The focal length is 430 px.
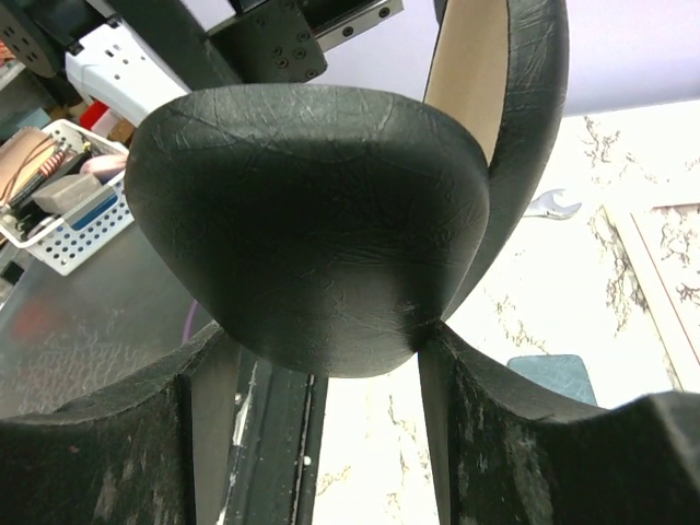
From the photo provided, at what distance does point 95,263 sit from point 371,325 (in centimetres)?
67.9

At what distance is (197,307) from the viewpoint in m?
0.55

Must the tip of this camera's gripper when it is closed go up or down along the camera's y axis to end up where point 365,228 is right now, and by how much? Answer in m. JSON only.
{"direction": "up", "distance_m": 0.026}

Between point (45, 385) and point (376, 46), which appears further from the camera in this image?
point (376, 46)

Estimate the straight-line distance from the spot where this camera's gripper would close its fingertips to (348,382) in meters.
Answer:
0.31

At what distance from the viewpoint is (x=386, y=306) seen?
0.10m

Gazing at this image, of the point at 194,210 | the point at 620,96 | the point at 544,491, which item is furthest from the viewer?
the point at 620,96

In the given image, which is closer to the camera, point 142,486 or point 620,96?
point 142,486

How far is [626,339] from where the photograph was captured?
16.14 inches

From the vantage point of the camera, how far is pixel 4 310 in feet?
2.08

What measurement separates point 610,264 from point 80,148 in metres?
0.89

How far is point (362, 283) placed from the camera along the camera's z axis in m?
0.09

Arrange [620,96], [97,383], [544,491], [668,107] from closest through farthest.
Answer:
[544,491] → [97,383] → [668,107] → [620,96]

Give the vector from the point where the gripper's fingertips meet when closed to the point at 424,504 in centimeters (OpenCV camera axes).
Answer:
(6.7, 18.4, 21.2)

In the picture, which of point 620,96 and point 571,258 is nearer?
point 571,258

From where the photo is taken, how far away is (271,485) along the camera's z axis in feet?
1.31

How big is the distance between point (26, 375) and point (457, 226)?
655 mm

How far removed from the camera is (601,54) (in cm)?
60.4

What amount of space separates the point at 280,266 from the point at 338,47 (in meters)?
0.63

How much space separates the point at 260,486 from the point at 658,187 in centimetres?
56.0

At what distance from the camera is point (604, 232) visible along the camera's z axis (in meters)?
0.49

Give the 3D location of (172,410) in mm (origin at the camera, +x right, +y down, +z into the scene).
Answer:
(-33, 26, 78)

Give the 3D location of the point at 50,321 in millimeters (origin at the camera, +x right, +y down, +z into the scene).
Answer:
(-427, 78, 597)

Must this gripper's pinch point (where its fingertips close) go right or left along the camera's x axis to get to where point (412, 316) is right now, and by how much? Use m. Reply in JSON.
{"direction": "right", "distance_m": 0.021}

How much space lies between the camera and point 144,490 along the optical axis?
68 mm

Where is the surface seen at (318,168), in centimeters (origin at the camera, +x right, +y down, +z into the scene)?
(-0.6, -1.6, 7.0)
